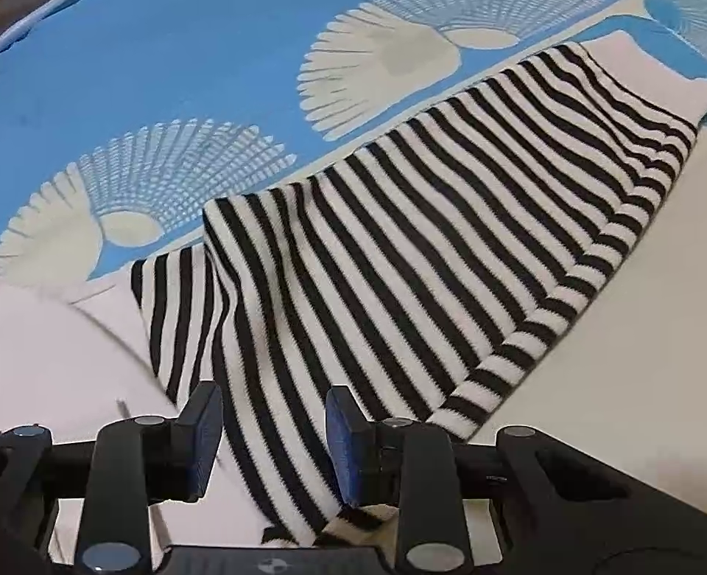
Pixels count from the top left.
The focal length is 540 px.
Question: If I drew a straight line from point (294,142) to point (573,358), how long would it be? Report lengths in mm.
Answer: ~230 mm

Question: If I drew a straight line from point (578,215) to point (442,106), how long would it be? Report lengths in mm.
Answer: ~117 mm

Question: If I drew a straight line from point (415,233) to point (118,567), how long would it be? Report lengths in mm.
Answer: ~262 mm

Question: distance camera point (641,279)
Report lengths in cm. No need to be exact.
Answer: Estimated at 26 cm.

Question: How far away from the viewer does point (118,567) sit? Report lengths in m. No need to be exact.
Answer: It's roughly 0.05 m from the lens.

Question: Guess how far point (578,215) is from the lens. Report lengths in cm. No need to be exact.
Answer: About 28 cm from the camera.

